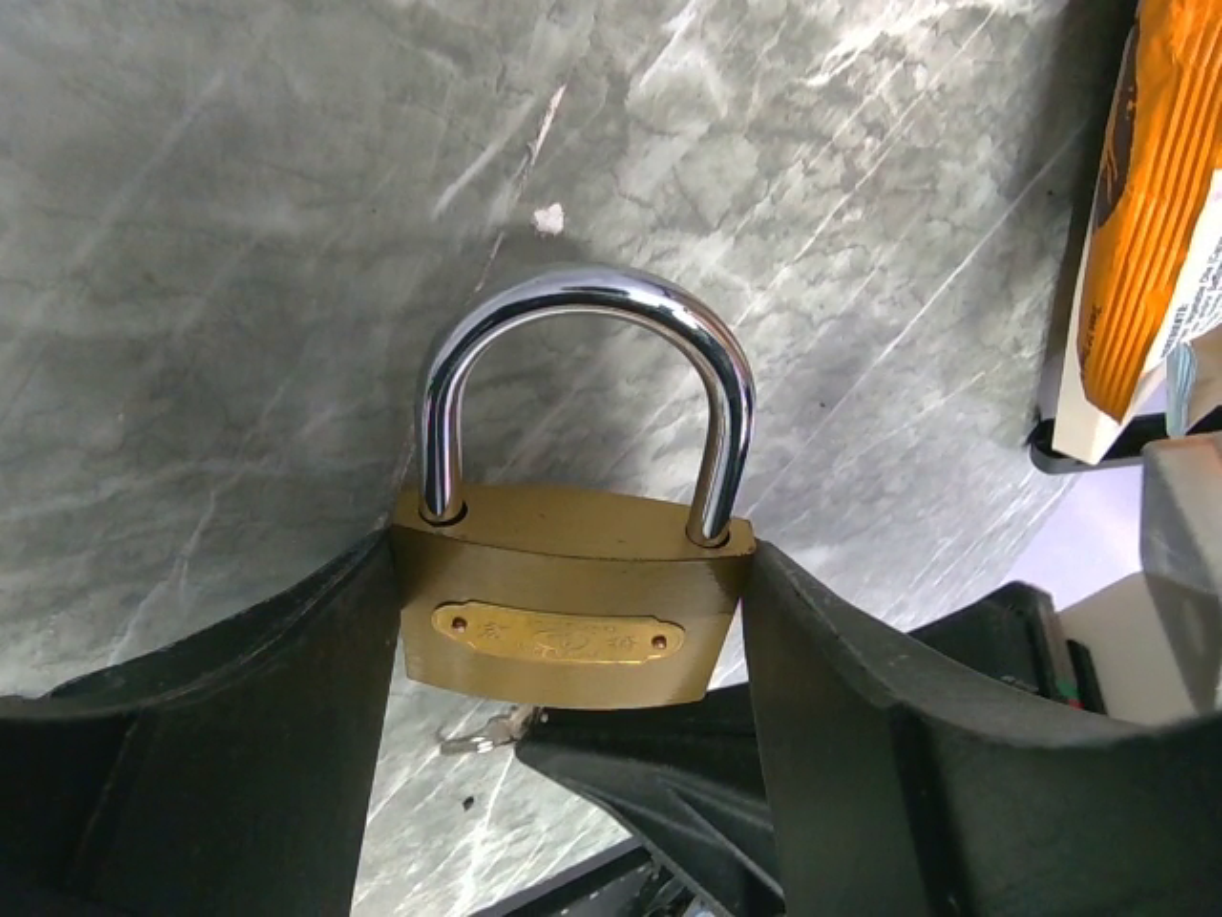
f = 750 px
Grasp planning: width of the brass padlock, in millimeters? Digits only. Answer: 56
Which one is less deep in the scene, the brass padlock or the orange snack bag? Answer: brass padlock
